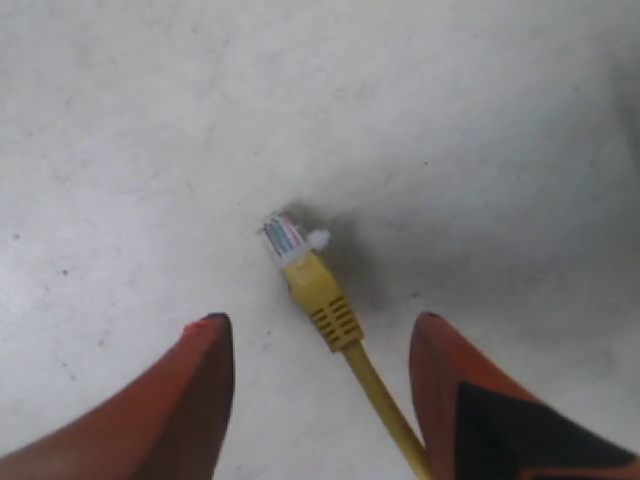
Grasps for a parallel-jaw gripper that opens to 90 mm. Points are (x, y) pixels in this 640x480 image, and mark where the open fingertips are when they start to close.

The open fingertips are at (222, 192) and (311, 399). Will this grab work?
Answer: No

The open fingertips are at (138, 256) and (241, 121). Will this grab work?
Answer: No

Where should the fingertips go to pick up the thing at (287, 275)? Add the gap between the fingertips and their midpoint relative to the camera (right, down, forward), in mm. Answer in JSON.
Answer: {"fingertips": [[258, 304], [375, 248]], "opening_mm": 36, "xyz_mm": [0, 16, 134]}

